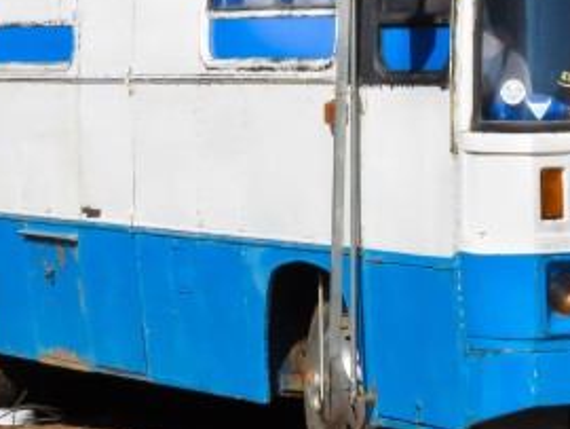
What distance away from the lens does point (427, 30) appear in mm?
8477

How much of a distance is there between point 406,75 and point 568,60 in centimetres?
73

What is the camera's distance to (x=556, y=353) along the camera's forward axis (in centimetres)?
811

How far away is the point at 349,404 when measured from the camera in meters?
9.43

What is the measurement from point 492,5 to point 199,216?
8.26ft

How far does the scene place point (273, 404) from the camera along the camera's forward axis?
42.3ft

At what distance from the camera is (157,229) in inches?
419

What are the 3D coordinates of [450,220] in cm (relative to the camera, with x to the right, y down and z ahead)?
(60, 2, 833)

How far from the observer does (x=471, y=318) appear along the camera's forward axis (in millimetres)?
8237

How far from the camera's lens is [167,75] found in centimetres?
1043

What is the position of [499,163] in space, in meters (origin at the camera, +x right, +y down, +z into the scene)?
(0.75, -0.18, 8.10)

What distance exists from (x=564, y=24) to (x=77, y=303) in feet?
13.2

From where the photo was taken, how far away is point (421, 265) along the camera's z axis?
8.57m

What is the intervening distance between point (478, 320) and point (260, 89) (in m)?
1.90

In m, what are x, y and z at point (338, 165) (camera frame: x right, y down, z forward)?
(0.21, -0.19, 9.04)

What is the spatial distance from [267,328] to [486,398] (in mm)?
1757

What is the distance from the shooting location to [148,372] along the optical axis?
10850mm
